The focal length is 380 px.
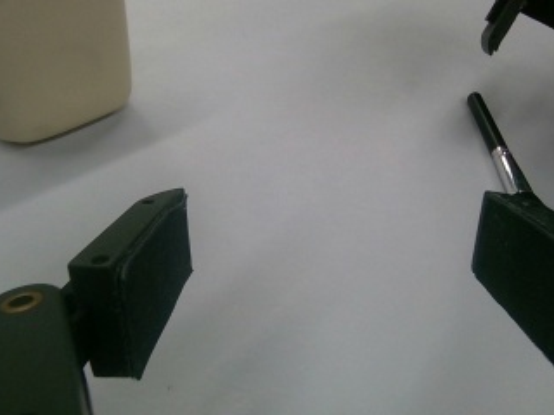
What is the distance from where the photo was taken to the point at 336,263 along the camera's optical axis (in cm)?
20.0

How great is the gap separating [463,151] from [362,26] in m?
0.178

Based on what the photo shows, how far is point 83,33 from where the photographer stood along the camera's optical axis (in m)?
0.181

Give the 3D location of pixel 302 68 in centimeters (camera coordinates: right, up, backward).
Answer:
(2.1, 11.5, -30.9)

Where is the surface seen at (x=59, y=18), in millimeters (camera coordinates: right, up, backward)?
(-95, 84, -169)

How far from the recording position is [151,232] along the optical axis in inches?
3.10

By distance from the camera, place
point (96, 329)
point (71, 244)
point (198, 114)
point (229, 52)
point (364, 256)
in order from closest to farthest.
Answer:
point (96, 329)
point (71, 244)
point (364, 256)
point (198, 114)
point (229, 52)

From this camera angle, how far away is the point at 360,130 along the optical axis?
274 mm

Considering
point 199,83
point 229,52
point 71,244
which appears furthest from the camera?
point 229,52

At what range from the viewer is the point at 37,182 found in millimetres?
195

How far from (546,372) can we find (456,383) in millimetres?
55

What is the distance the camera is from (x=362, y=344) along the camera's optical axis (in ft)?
0.576

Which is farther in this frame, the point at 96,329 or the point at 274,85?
the point at 274,85

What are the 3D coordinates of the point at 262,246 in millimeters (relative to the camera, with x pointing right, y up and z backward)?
(-7, -20, -198)

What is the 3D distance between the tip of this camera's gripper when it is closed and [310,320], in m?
0.080

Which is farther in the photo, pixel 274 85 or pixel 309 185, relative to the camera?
pixel 274 85

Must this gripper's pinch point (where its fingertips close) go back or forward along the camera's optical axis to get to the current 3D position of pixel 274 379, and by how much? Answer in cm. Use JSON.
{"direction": "forward", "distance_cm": 4.6}

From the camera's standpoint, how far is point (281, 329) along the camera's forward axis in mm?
173

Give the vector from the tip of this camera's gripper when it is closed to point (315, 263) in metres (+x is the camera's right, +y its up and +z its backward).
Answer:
(0.006, -0.022, -0.085)

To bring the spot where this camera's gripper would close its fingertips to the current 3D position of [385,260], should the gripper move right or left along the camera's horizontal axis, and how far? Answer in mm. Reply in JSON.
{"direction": "right", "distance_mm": 46}

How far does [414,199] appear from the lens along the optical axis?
242mm

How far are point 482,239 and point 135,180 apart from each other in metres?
0.173

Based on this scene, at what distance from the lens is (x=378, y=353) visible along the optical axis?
6.86 inches

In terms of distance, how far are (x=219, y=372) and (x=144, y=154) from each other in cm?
12.9

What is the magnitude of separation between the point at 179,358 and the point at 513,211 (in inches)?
5.30

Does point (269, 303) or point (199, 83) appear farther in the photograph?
point (199, 83)

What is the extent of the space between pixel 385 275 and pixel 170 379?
0.117 m
